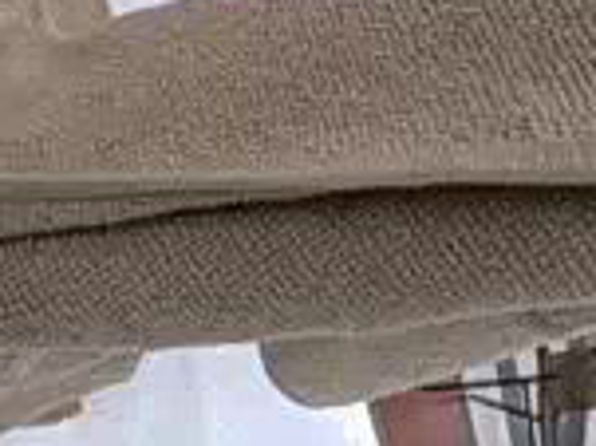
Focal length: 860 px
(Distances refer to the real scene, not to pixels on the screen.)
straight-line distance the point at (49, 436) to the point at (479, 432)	4.0 m
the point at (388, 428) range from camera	3.0 m
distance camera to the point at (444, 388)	3.7 m
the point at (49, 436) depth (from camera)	0.3 m
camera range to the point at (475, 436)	4.1 m
